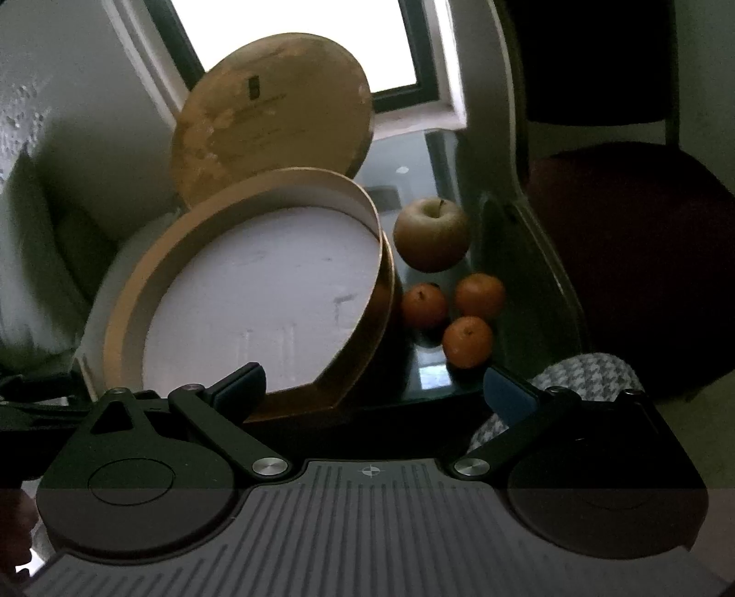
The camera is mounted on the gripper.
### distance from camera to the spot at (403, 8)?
~0.439 metres

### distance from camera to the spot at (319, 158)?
~0.440 metres

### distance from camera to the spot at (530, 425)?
~0.073 metres

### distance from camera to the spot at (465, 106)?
~0.481 metres

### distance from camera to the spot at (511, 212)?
~0.431 metres

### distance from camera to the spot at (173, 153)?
~0.477 metres

